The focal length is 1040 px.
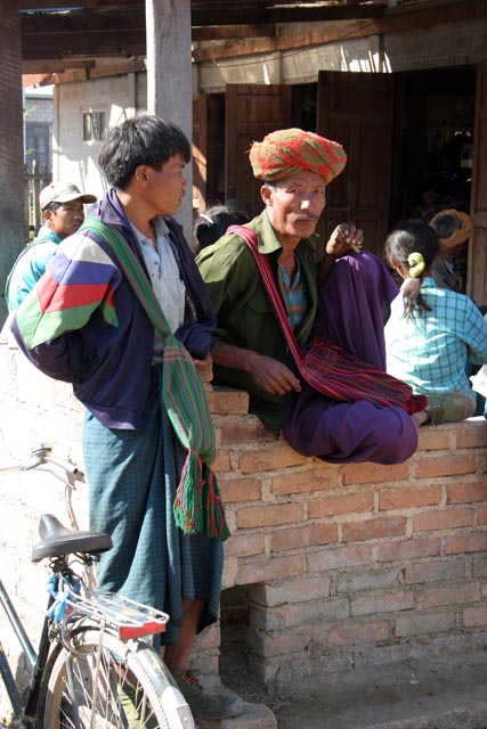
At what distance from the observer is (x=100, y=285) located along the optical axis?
2.94 m

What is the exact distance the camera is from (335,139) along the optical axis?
9625mm

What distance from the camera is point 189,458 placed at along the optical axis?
9.91ft

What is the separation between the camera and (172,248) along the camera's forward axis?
328 cm

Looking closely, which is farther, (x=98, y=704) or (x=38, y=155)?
(x=38, y=155)

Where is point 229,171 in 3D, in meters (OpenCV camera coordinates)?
(-0.14, -2.00, 10.70)

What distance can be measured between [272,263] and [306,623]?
4.37 ft

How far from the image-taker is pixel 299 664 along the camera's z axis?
3814 millimetres

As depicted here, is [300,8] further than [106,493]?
Yes

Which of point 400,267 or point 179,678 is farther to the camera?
point 400,267

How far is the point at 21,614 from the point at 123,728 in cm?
111

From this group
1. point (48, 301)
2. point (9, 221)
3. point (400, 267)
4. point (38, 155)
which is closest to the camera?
point (48, 301)

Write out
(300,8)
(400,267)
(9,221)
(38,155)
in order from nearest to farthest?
1. (400,267)
2. (9,221)
3. (300,8)
4. (38,155)

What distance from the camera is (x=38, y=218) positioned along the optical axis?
18031mm

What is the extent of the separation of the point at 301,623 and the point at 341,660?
0.23 m

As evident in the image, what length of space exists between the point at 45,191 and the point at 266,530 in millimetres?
2837

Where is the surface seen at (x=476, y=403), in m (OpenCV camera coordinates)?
(0.96, 0.16, 4.30)

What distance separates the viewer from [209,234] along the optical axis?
618cm

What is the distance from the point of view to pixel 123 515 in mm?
3086

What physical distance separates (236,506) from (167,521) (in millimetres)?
610

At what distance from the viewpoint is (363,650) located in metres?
3.93

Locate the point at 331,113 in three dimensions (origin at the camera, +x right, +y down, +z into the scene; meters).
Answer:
(0.80, -2.30, 9.48)

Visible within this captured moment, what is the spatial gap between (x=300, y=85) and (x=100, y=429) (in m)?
9.29
